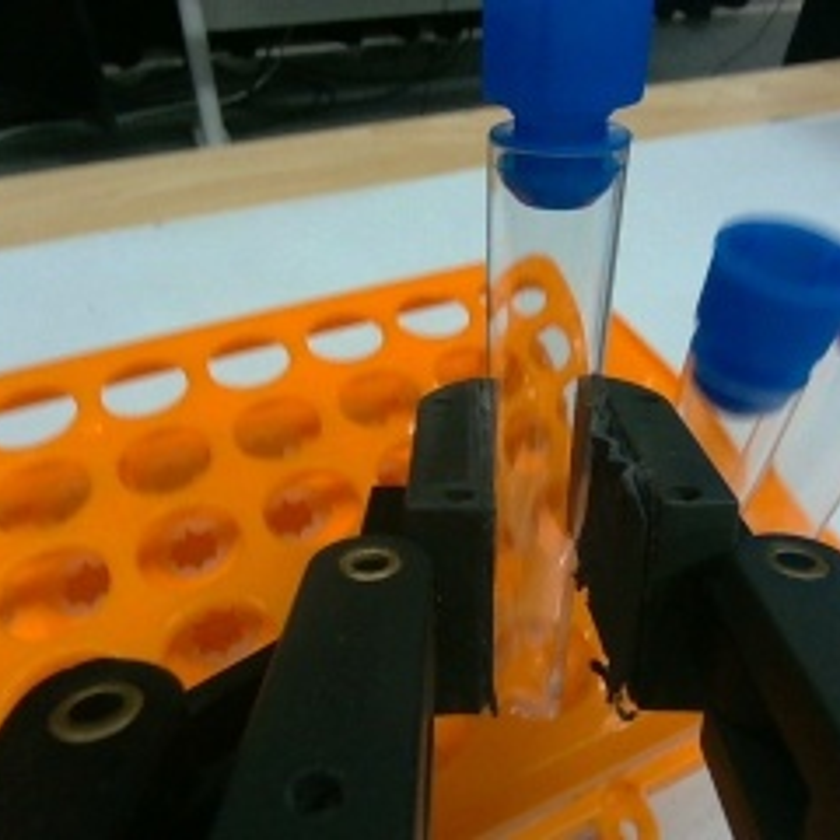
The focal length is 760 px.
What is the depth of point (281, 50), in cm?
192.0
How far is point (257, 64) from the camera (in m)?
1.88
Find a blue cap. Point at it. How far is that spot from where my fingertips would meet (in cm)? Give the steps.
Where the fingertips would meet: at (530, 471), depth ~ 11.4 cm
Blue cap: at (789, 278), depth ~ 8.0 cm
Ahead = object depth - fingertip depth = 8.0 - 11.4 = -3.4 cm
Right of the fingertips ~ 2.5 cm
Down from the fingertips ~ -2.3 cm
Total distance = sqrt(ahead**2 + right**2 + down**2) = sqrt((-3.4)**2 + 2.5**2 + (-2.3)**2) = 4.8 cm
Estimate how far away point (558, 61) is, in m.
0.06
